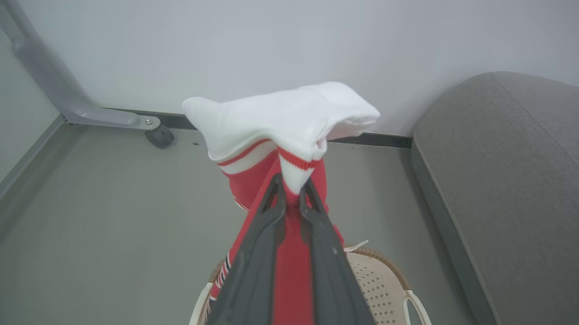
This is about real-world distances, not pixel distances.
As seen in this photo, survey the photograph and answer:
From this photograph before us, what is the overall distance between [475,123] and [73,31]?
0.82 m

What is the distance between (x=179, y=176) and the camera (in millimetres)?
529

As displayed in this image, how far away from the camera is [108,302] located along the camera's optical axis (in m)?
0.36

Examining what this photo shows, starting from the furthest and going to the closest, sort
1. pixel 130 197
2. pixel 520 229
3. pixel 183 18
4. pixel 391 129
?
1. pixel 391 129
2. pixel 130 197
3. pixel 183 18
4. pixel 520 229

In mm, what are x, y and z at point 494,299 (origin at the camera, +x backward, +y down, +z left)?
(-364, 225, -357)

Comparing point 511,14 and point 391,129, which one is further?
point 391,129

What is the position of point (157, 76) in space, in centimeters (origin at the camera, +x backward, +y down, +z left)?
(-49.0, -21.9, 30.5)

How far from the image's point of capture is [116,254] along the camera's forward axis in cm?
40.7

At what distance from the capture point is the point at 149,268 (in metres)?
0.41

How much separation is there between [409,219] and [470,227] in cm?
15.8

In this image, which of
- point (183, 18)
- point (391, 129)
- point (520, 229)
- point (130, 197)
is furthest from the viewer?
point (391, 129)

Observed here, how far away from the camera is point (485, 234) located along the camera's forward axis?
0.39 m

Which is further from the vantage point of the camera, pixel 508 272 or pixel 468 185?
pixel 468 185

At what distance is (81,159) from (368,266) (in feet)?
2.23

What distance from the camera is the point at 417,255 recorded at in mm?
519

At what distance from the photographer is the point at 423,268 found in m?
0.50

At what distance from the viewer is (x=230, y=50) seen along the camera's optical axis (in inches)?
17.88

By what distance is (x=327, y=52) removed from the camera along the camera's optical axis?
466 mm

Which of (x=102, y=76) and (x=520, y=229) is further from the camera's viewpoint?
(x=102, y=76)

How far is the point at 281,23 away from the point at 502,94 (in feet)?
1.47

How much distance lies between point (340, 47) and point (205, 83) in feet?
1.03

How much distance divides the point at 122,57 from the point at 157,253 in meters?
0.42

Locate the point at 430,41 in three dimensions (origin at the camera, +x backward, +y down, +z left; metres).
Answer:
(-0.451, -0.277, -0.295)
